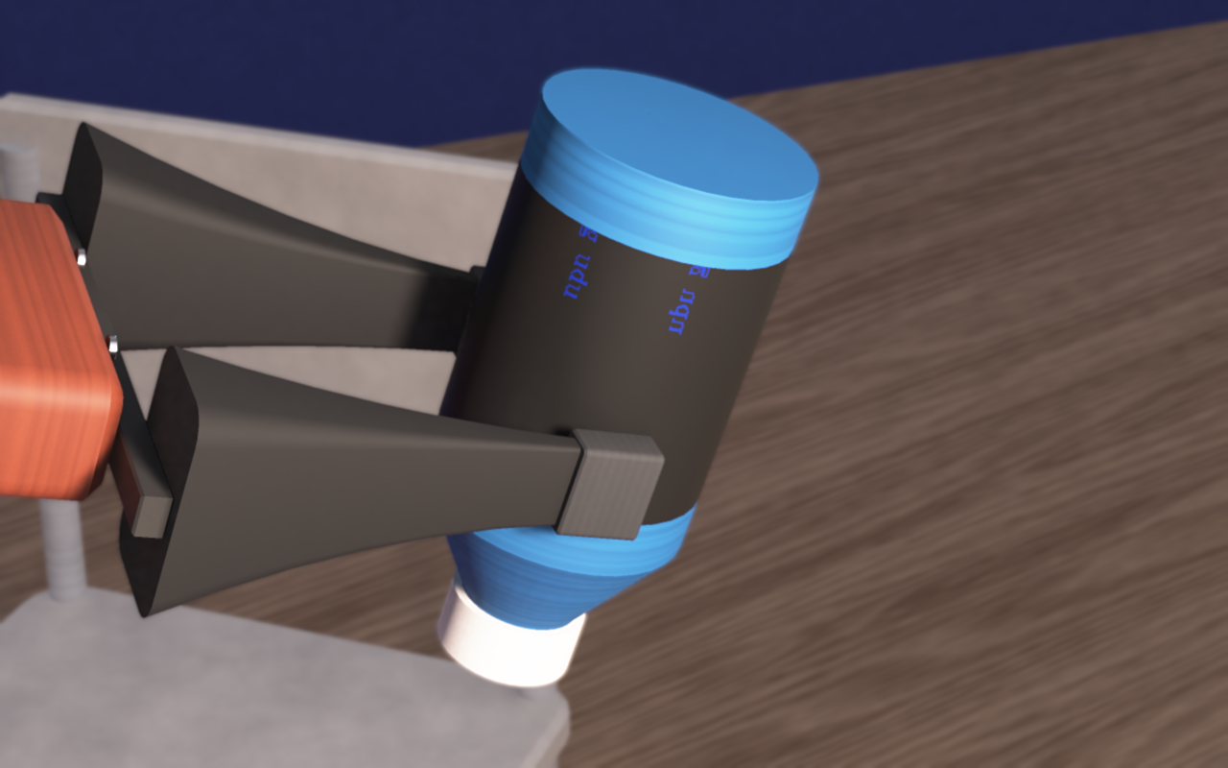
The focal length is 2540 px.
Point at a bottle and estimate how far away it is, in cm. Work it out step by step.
Location: (614, 332)
Edges: (498, 681), (695, 90)
Apparent span = √((695 − 498)² + (681 − 90)²) = 623 px
True span ≈ 13.2 cm
Distance from the camera = focal length × true span / apparent span = 2540 × 13.2 / 623 = 53.8 cm
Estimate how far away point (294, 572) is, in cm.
284.7
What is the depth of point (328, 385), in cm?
174.8
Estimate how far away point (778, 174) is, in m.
0.501
